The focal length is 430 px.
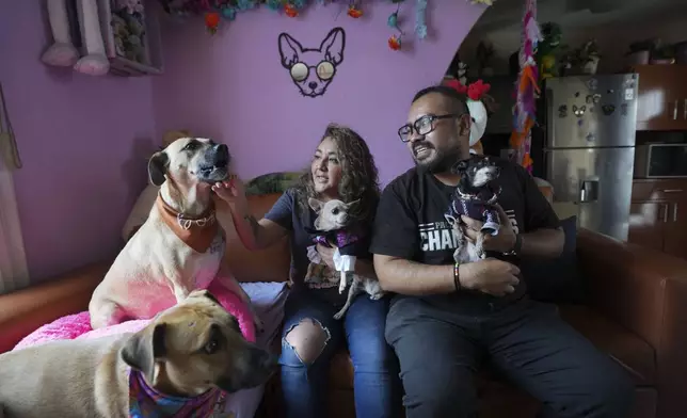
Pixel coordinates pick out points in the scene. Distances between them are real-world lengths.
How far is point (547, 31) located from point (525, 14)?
118 centimetres

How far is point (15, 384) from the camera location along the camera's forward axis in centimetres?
105

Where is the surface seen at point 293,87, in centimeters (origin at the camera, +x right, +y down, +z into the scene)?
(-32, -79, 277)

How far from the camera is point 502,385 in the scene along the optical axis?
1.50 metres

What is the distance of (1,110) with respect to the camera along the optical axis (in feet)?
5.25

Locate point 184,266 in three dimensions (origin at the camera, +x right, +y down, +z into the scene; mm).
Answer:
(-539, 193, 1438)

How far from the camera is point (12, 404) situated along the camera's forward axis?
102 cm

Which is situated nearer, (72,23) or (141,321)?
(141,321)

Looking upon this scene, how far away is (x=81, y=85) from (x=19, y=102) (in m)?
0.39

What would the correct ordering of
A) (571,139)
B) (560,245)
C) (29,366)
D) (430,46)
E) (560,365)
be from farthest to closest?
(571,139) > (430,46) > (560,245) > (560,365) > (29,366)

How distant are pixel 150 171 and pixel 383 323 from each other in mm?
986

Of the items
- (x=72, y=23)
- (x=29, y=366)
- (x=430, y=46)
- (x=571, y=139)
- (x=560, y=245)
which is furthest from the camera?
(x=571, y=139)

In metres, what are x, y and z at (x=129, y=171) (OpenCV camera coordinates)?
(-1.25, -0.22, 2.49)

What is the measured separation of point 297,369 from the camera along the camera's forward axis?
4.79 feet

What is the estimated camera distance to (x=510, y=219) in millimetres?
1544

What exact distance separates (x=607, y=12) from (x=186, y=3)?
4.19 metres

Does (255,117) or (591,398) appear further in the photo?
(255,117)

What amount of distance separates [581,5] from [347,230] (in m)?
4.11

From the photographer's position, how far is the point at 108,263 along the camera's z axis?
82.7 inches

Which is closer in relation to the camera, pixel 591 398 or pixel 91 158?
pixel 591 398

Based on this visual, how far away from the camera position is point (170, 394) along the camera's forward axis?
105cm

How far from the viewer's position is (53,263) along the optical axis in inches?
76.7

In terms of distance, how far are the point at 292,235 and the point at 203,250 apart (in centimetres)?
52
